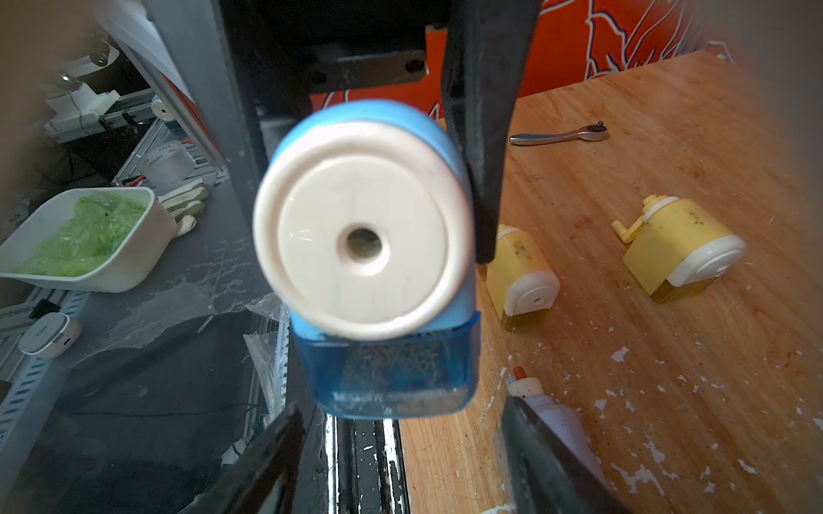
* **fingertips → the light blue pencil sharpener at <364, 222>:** 7 cm.
